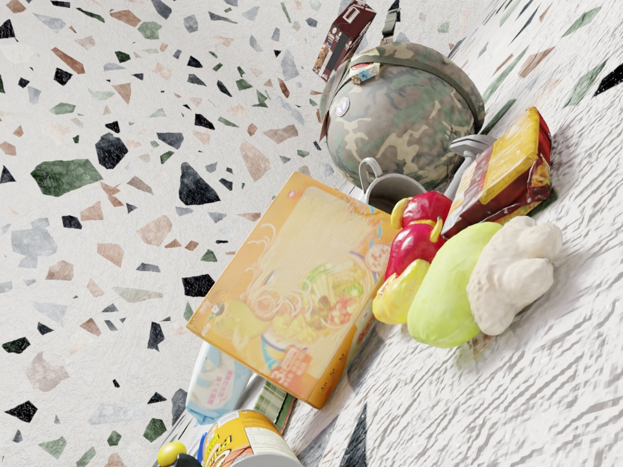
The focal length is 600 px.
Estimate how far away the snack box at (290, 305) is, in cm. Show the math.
Edges: (356, 199), (252, 370)
Real size ≈ 20.3 cm
Size in pixels = √((356 − 252)² + (370 − 199)²) = 200 px
Distance = focal length × real size ÷ size in pixels = 600 × 20.3 ÷ 200 = 60.9 cm
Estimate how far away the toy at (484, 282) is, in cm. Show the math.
Edges: (419, 342), (548, 222)
Real size ≈ 10.5 cm
Size in pixels = √((548 − 419)² + (342 − 222)²) = 176 px
Distance = focal length × real size ÷ size in pixels = 600 × 10.5 ÷ 176 = 35.8 cm
